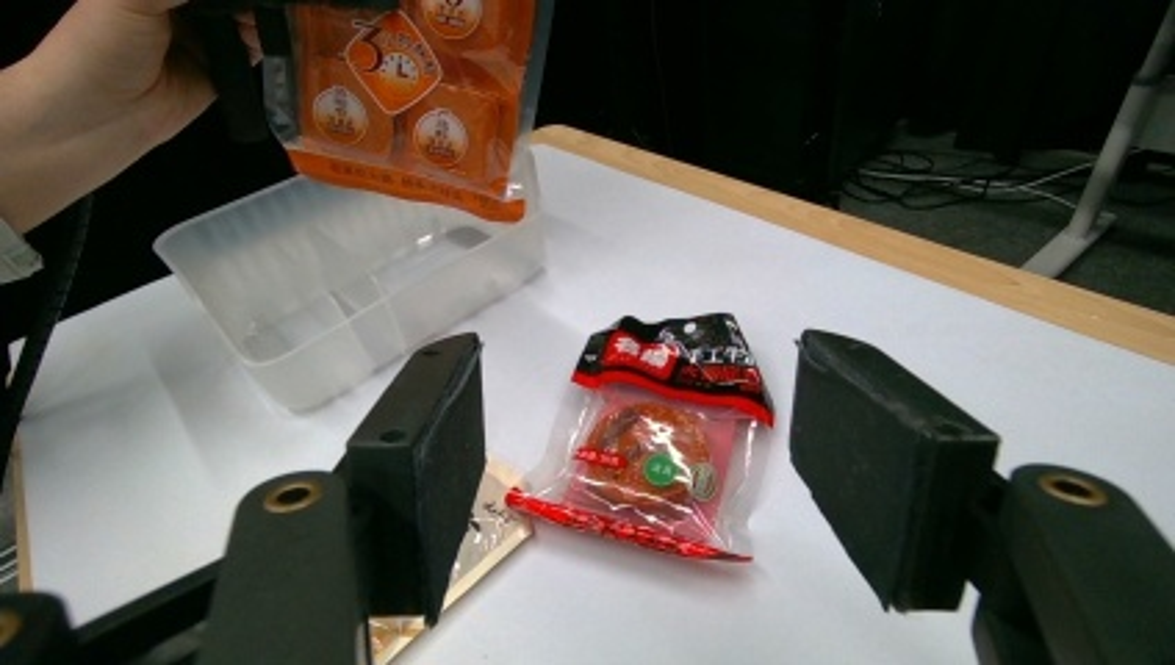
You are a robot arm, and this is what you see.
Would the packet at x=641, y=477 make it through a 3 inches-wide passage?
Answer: no
